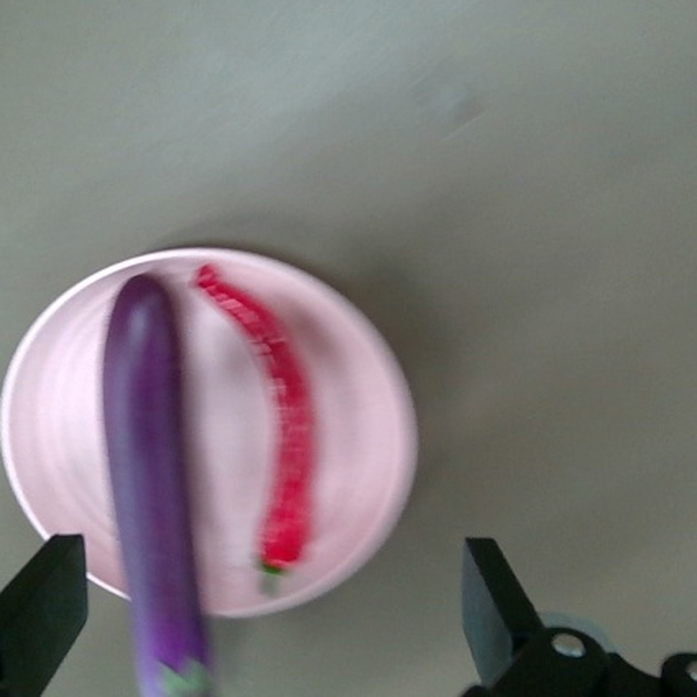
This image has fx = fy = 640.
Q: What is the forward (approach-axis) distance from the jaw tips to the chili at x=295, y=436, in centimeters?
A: 14.7 centimeters
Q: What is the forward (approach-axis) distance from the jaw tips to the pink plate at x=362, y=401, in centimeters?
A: 15.0 centimeters
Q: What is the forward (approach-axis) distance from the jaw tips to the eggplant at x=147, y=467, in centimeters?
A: 11.8 centimeters
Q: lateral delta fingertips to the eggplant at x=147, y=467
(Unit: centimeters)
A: 6.6 centimeters left
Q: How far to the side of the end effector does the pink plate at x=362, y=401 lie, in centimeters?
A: 3.2 centimeters right
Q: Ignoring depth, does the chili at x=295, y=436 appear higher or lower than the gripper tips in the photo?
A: Higher
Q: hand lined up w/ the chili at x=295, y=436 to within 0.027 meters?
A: Yes
